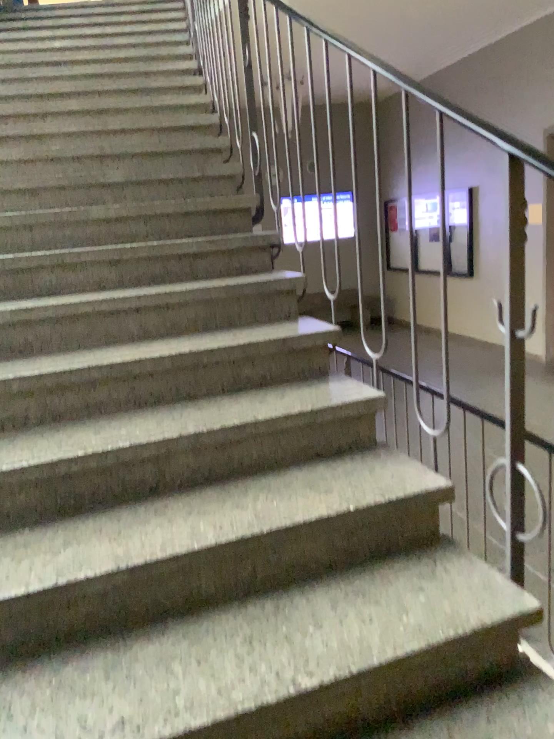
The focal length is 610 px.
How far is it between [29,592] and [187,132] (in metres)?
2.78

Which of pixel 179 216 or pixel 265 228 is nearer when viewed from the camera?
pixel 265 228

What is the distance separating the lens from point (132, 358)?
1893 millimetres

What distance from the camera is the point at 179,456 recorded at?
1.59 meters

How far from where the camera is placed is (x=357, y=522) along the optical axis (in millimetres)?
1436

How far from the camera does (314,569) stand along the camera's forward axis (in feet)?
4.72

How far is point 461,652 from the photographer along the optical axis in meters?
1.25

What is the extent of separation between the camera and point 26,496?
4.90ft

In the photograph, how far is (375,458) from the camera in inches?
69.3

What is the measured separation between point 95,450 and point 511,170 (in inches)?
45.2

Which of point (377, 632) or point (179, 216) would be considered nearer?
point (377, 632)

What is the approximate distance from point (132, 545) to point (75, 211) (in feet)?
5.97

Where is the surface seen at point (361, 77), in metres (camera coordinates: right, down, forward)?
(0.25, -0.82, 1.76)

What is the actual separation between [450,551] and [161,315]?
3.92 feet

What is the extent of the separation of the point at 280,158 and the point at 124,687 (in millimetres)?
1881

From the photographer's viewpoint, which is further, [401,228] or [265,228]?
[265,228]

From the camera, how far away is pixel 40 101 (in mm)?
3695

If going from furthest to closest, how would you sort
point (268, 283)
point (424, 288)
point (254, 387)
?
point (268, 283)
point (254, 387)
point (424, 288)

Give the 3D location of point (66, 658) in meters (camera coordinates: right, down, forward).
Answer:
(-0.43, 0.61, 1.25)

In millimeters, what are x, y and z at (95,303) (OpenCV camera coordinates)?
(-609, -197, 2064)

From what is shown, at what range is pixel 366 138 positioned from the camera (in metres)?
1.70

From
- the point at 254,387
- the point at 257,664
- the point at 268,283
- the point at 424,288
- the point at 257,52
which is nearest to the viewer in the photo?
the point at 257,664

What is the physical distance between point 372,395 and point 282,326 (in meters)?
0.48
